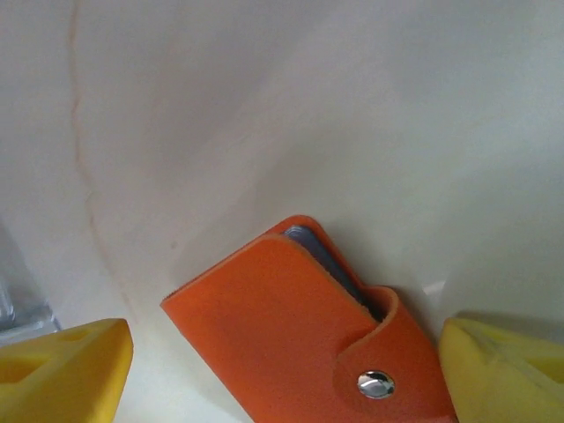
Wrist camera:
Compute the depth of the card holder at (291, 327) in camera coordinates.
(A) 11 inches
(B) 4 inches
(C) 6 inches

(B) 4 inches

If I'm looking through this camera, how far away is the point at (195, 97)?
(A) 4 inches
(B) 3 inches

(A) 4 inches

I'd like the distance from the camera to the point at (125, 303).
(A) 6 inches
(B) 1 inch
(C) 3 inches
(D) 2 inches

(A) 6 inches

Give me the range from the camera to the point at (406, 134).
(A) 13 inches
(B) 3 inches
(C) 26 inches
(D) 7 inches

(B) 3 inches

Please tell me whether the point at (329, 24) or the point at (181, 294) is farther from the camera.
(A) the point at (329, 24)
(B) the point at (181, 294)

(B) the point at (181, 294)

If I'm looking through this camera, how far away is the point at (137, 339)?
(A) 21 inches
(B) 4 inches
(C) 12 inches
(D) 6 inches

(D) 6 inches

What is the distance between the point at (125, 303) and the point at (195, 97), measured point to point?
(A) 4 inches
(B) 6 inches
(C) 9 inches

(A) 4 inches

